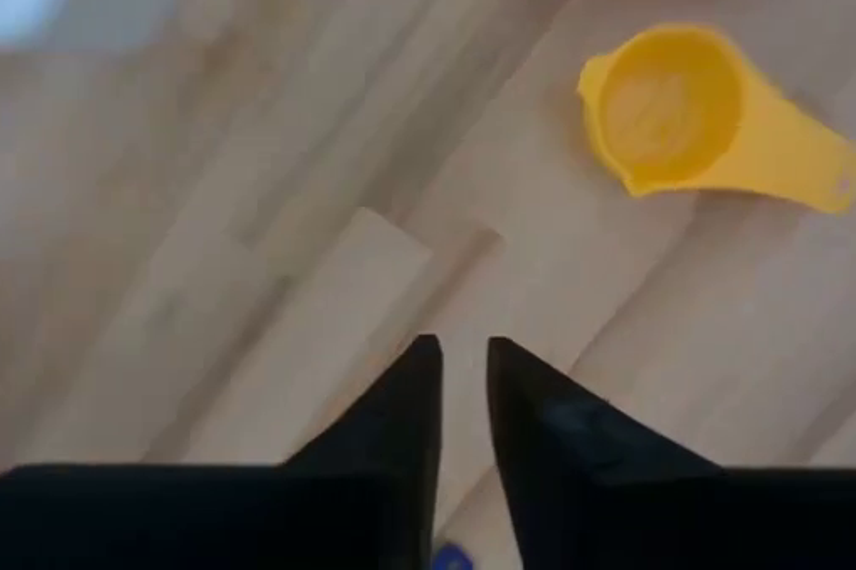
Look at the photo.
Q1. Which image direction, right or left, takes a centred tool away from the yellow measuring cup?
a. right
b. left
A1. b. left

Q2. Which sideways error, right or left from the camera's view, does the yellow measuring cup have when the gripper is the reference?
a. right
b. left
A2. a. right

Q3. If the white basket seen at x=2, y=5 were pushed a little toward the right edge of the frame, would it get farther from the centre?
a. yes
b. no
A3. b. no

